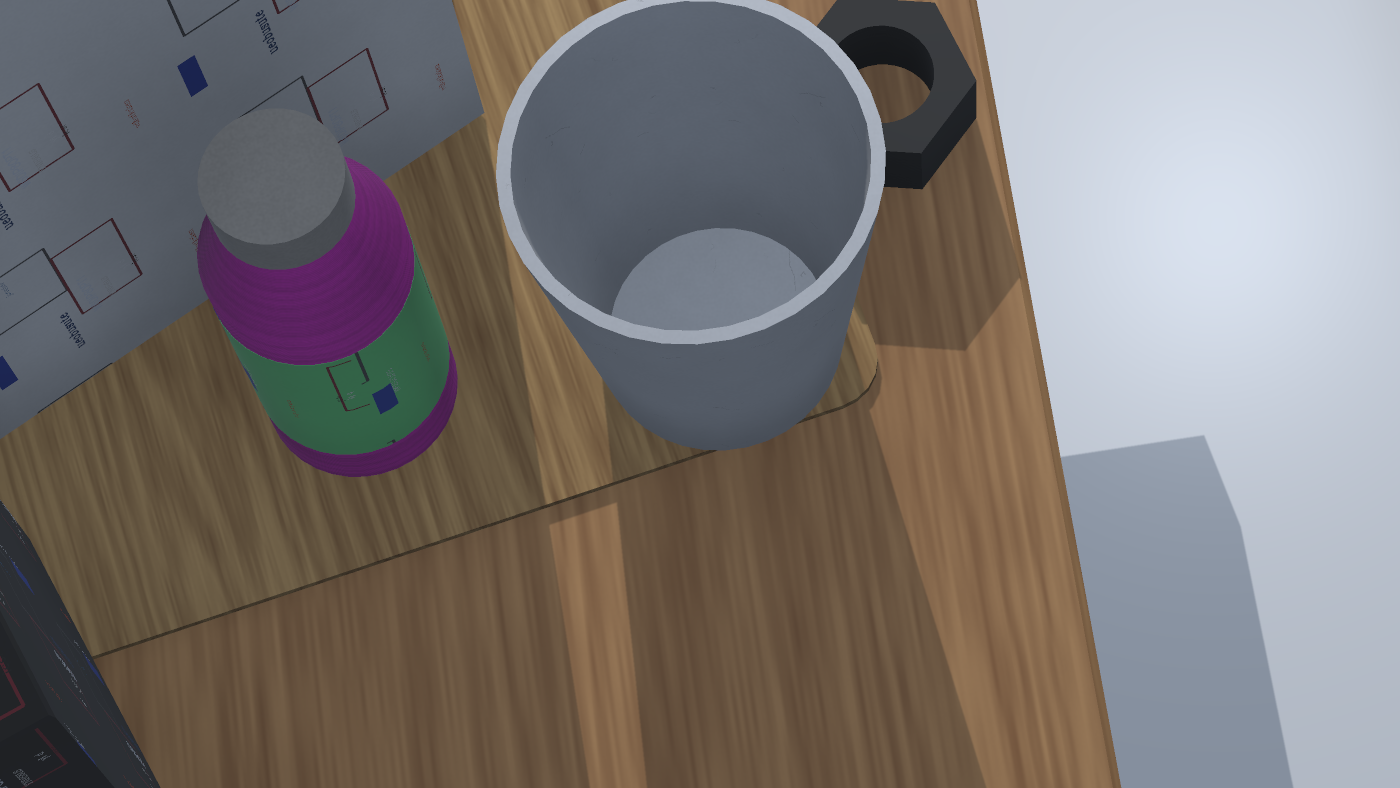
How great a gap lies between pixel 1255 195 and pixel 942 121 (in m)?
0.777

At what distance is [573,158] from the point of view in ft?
2.630

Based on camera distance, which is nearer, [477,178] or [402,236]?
[402,236]

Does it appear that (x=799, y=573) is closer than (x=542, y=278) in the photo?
No

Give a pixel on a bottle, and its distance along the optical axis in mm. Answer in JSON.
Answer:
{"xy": [322, 295], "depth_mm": 760}

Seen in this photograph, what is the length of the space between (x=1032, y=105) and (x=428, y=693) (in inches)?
33.26

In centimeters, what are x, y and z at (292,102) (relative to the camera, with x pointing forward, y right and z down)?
(81.3, -8.9, -6.4)

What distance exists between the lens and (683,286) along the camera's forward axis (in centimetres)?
85.2

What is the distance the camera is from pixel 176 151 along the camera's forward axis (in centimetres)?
79.8

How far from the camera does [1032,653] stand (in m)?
0.821

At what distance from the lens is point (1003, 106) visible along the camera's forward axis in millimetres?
1624

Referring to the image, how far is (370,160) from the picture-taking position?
2.815ft

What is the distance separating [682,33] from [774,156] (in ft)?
0.156

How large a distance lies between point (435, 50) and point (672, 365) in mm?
113

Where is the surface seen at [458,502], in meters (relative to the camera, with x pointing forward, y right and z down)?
(0.841, -0.055, 0.025)

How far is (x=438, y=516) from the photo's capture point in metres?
0.840

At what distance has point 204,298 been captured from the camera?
0.861 m
